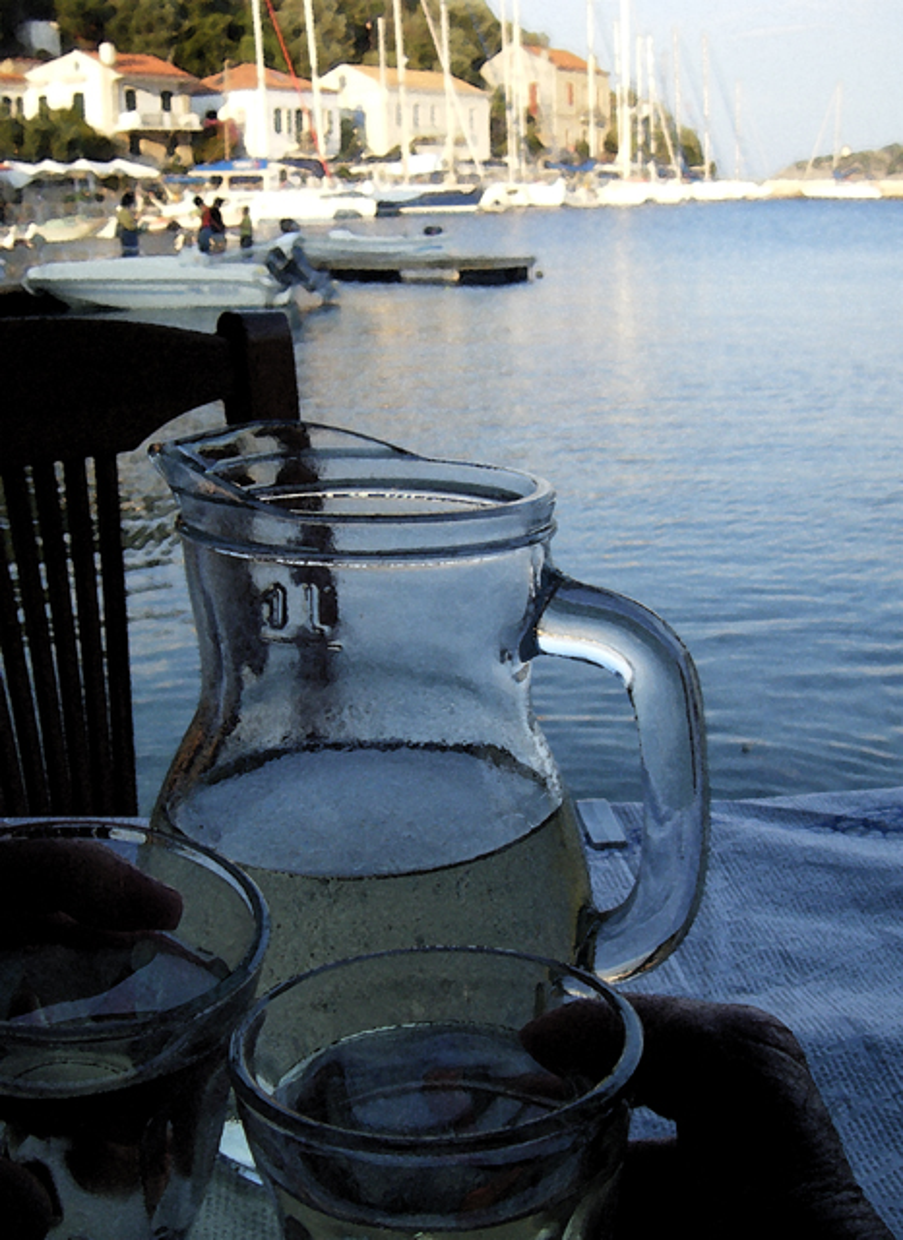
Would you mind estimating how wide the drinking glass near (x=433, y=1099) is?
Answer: Probably around 0.076 meters.
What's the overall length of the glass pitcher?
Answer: It's 0.171 meters long.
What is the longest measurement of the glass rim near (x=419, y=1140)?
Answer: About 0.075 meters.
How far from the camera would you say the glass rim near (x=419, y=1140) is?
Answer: 0.374 meters from the camera.
